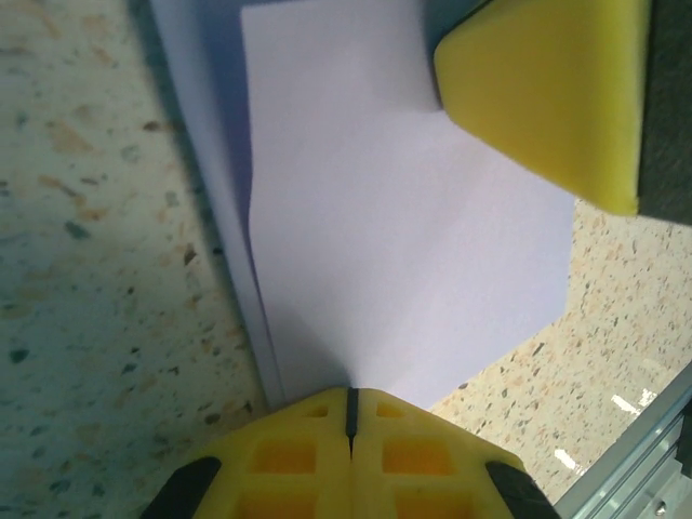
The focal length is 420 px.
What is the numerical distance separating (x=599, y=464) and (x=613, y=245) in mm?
122

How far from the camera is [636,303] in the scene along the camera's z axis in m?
0.164

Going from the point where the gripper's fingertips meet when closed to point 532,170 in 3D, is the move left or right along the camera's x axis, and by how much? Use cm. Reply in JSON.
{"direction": "right", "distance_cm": 2.9}

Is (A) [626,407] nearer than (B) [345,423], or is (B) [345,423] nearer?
(B) [345,423]

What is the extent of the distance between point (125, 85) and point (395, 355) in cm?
7.5

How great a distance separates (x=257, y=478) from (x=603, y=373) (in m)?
0.160

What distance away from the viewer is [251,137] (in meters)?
0.065

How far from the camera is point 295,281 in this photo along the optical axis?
7.8 centimetres

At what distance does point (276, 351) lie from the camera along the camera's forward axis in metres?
0.080

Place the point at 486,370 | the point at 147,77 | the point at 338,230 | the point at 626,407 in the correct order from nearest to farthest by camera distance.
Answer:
1. the point at 147,77
2. the point at 338,230
3. the point at 486,370
4. the point at 626,407

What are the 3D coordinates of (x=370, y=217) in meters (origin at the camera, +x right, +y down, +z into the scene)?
(0.005, -0.008, 0.082)

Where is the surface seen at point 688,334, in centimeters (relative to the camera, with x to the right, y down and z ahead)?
(17.3, 3.8, 21.1)

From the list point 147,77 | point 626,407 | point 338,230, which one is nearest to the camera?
point 147,77

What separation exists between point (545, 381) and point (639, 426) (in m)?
0.116

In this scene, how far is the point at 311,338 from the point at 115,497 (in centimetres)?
4.3

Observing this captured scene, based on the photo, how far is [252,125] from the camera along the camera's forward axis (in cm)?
6.5

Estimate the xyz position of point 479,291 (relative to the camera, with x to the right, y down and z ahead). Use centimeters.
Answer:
(3.4, 0.8, 10.8)

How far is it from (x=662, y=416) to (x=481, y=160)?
0.225m

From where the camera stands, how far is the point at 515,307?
0.391ft

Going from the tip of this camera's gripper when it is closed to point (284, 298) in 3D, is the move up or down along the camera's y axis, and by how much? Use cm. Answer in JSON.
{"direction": "up", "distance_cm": 2.7}

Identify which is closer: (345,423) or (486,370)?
(345,423)

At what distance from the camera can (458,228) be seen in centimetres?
9.7

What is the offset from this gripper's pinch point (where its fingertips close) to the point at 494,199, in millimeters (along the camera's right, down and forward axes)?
(34, -48, 7)

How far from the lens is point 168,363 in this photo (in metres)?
0.069

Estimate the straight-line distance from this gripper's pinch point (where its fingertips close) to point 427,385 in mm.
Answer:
25

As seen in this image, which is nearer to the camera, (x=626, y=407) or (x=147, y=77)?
(x=147, y=77)

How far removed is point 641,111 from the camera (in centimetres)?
5.1
